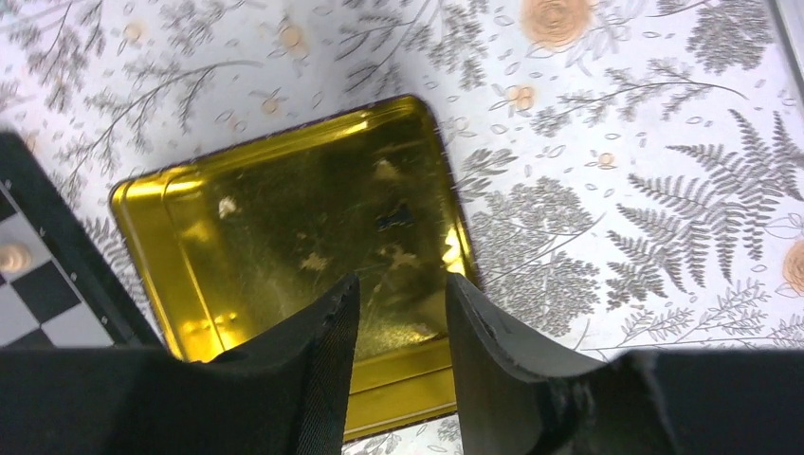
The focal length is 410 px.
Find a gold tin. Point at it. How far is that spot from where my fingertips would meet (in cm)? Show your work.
Where the fingertips would meet: at (403, 282), depth ≈ 14.9 cm
Gold tin: at (319, 203), depth ≈ 25.3 cm
Ahead = object depth - fingertip depth = 25.3 - 14.9 = 10.4 cm
Right of the fingertips ≈ -5.2 cm
Down from the fingertips ≈ -3.6 cm
Total distance = sqrt(ahead^2 + right^2 + down^2) = sqrt(10.4^2 + (-5.2)^2 + (-3.6)^2) = 12.2 cm
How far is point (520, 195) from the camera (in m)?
0.258
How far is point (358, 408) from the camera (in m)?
0.264
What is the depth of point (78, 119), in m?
0.247
